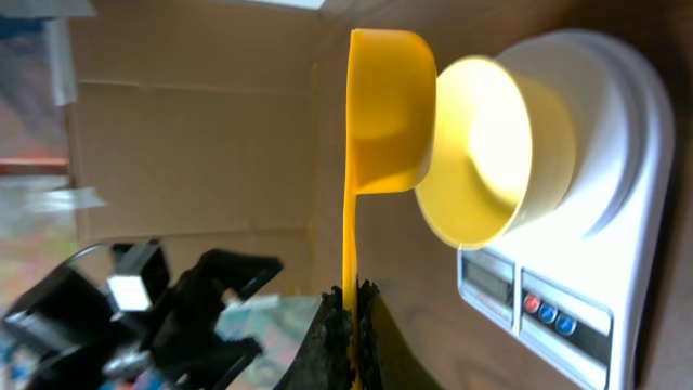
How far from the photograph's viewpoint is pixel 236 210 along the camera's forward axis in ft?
3.16

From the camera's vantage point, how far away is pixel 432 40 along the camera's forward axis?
1.332 feet

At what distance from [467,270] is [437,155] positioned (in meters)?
0.12

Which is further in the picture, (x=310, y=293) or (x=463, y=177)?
(x=310, y=293)

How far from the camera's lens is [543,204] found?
0.627ft

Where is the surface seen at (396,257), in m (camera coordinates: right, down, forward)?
(0.078, 0.093, 0.509)

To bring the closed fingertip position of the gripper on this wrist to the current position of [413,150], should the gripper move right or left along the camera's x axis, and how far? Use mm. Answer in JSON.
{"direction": "right", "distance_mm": 23}

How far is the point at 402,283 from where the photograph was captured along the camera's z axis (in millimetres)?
496

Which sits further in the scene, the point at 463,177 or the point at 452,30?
the point at 452,30

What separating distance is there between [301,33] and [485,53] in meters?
0.72

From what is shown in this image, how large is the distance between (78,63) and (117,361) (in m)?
0.77

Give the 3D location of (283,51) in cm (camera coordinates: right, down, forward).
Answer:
(-15.9, -37.4, 92.6)

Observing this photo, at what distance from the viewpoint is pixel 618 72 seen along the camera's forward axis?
0.594 ft

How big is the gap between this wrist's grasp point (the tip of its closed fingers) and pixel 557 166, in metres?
0.15

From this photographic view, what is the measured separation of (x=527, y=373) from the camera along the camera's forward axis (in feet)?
0.93

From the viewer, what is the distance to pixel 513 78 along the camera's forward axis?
0.599ft

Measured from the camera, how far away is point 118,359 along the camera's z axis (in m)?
0.33

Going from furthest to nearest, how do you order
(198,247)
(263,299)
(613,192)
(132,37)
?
(263,299) → (198,247) → (132,37) → (613,192)

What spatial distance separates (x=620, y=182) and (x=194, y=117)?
90.0cm

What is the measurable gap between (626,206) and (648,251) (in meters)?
0.03

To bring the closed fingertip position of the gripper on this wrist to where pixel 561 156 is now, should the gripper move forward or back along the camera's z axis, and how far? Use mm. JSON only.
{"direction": "forward", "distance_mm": 91}

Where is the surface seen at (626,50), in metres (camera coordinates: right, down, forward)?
(0.154, -0.078, 0.189)

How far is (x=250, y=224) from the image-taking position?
983 millimetres

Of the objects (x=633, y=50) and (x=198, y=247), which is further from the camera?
(x=198, y=247)

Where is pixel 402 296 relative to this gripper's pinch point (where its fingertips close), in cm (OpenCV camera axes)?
(8.3, 11.0, 39.8)

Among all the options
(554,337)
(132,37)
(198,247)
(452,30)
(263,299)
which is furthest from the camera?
(263,299)

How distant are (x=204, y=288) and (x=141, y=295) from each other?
70mm
